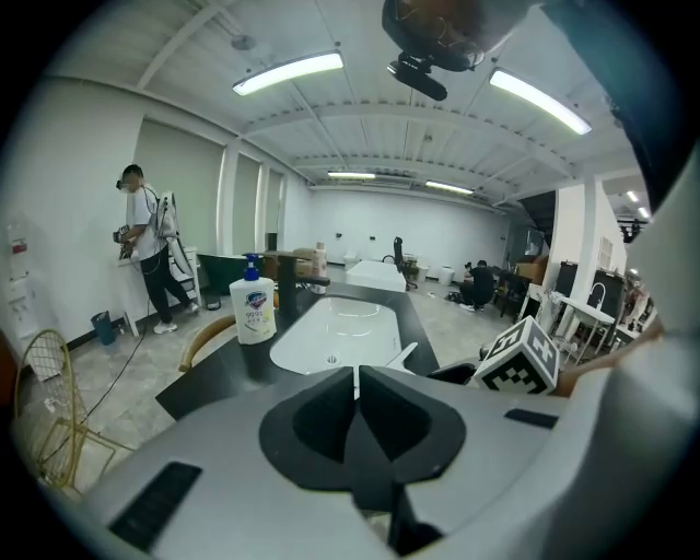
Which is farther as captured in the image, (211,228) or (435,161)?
(435,161)

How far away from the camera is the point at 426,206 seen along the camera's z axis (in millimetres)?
4127

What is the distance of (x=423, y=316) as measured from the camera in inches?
93.34

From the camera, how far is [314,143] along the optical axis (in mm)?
2711

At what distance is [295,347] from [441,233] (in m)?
4.952

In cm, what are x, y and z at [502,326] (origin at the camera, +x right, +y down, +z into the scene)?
(249.5, 73.3, 212.8)

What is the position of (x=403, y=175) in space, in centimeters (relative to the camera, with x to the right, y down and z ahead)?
(128.5, -271.7, 365.3)

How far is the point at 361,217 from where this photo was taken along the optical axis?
4.571 meters

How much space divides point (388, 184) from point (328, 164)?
167.1 centimetres

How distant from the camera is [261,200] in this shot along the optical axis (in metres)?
3.140

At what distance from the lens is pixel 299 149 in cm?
293.8

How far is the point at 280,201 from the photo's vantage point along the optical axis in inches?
150.23

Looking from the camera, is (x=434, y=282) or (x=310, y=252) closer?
(x=310, y=252)

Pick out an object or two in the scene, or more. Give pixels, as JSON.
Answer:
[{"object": "squeegee", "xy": [401, 354]}, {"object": "person", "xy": [148, 256]}]

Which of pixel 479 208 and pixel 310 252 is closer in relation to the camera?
pixel 310 252

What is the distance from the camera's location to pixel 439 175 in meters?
2.988

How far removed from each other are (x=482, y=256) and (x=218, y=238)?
6515 mm

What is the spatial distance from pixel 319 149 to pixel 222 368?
406.5cm
